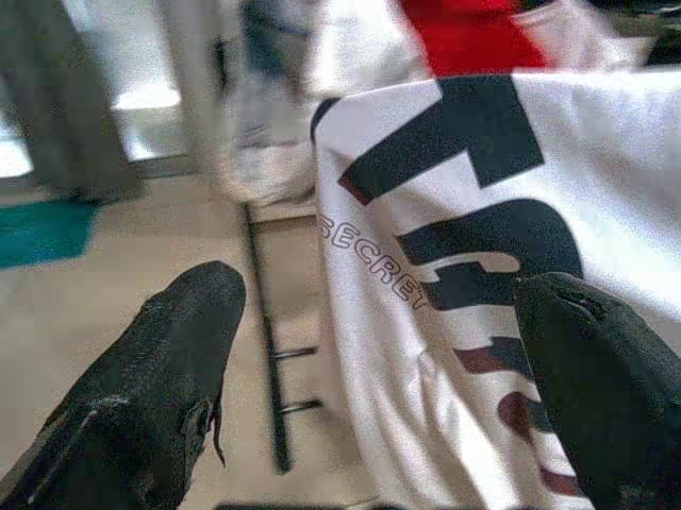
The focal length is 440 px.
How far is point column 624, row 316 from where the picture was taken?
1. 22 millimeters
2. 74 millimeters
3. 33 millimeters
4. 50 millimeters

2

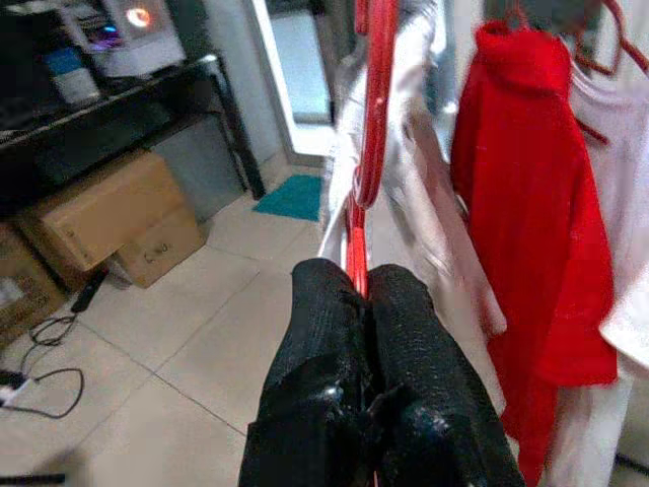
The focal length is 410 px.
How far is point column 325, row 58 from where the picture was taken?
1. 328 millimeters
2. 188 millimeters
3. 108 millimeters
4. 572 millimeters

4

